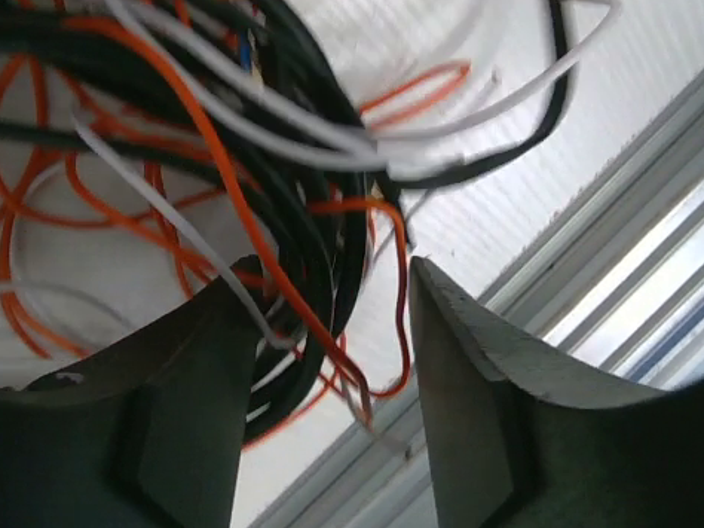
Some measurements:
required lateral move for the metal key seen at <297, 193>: Can't see any metal key.
L/R of the metal rail seen at <692, 225> w.r.t. gripper: Right.
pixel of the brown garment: Not in view.
